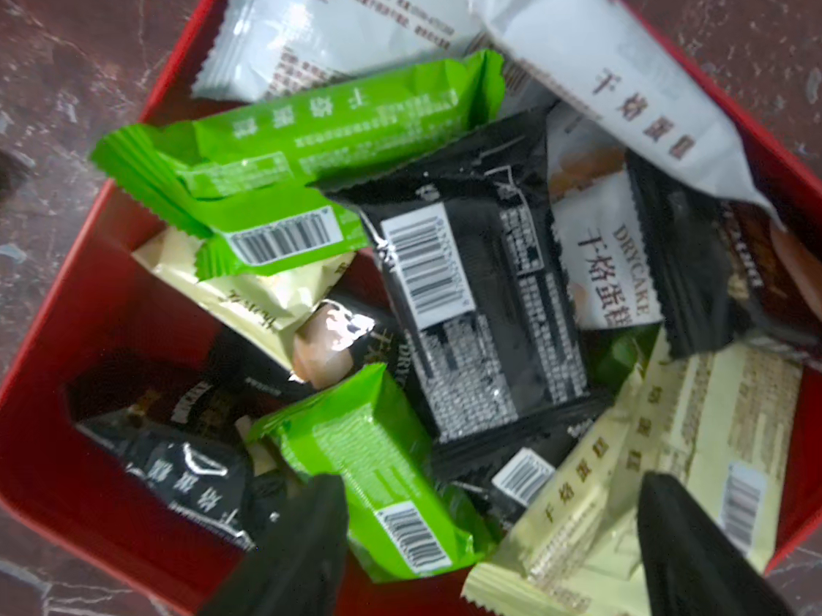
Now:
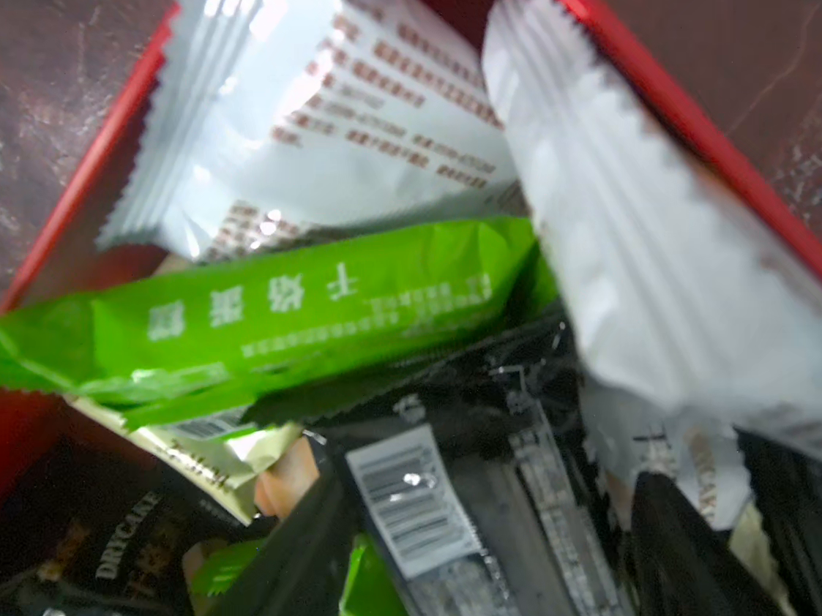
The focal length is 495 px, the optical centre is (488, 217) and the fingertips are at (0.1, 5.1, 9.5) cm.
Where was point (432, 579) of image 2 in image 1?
[438, 331]
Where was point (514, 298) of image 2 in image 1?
[474, 109]
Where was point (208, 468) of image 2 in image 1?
[258, 313]
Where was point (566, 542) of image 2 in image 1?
[537, 304]
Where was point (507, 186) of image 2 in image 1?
[464, 42]
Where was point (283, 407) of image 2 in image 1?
[329, 179]
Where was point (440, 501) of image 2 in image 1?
[448, 262]
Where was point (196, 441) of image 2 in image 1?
[251, 277]
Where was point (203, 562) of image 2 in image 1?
[251, 425]
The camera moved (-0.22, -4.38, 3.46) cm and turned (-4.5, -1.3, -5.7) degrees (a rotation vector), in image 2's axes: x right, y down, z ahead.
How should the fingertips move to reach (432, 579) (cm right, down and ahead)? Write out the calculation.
Same point in image 1: (438, 331)
Lens distortion: small
With the camera's turn undone = (438, 331) rotated by (4.5, 1.3, 5.7) degrees = (441, 286)
Shift in y = 286 - 579 = -293 px
Pixels from centre = 286 - 217 = 69 px
Depth = (focal length * move down - pixels from centre * move ahead) / shift = (495 * (-4.38) - 69 * 3.46) / (-293) = (-2168.1 - 238.74) / (-293) = -2406.84 / (-293) = 8.2 cm
Right of the camera ~ -0.9 cm
Down from the camera ~ 5.6 cm
Offset = (right, down, depth) - fingertips = (-0.9, 5.6, 8.2) - (0.1, 5.1, 9.5) = (-1.0, 0.5, -1.3) cm
Between the fingers? yes
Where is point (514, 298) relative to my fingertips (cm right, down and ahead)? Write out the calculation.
Same point in image 1: (474, 109)
Lens distortion: small
With the camera's turn undone = (474, 109) rotated by (4.5, 1.3, 5.7) degrees = (498, 67)
Shift in y = 67 - 298 = -231 px
Pixels from centre = 67 - 217 = -150 px
Depth = (focal length * move down - pixels from centre * move ahead) / shift = (495 * (-4.38) - (-150) * 3.46) / (-231) = (-2168.1 - (-519)) / (-231) = -1649.1 / (-231) = 7.1 cm
Right of the camera = (x - centre x) * depth / focal length = (514 - 488) * 7.1 / 495 = 0.4 cm
Down from the camera = (y - centre y) * depth / focal length = (298 - 217) * 7.1 / 495 = 1.2 cm
Offset = (right, down, depth) - fingertips = (0.4, 1.2, 7.1) - (0.1, 5.1, 9.5) = (0.3, -3.9, -2.4) cm
Between the fingers? no
